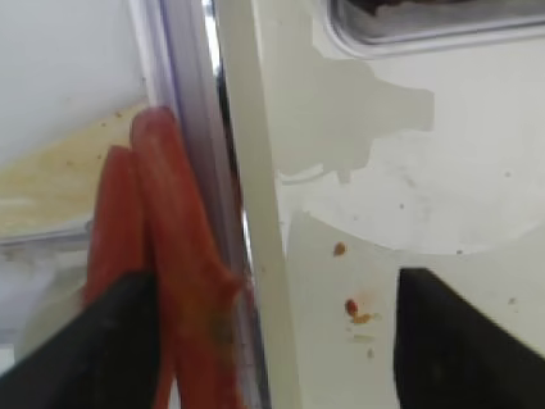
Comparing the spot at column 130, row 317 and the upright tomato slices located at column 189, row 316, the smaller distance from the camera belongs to the spot at column 130, row 317.
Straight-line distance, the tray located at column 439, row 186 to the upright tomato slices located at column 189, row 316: 8.4 centimetres.
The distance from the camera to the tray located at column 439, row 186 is 18.3 centimetres.
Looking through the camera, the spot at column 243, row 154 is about 17.9 centimetres away.
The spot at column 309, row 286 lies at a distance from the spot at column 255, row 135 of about 5.0 centimetres.
